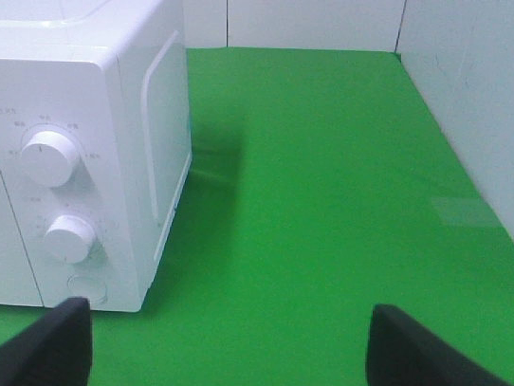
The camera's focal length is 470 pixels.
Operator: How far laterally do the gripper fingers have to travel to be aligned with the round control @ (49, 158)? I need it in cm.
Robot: Around 12.1 cm left.
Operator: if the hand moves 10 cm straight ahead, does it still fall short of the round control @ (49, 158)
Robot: Yes.
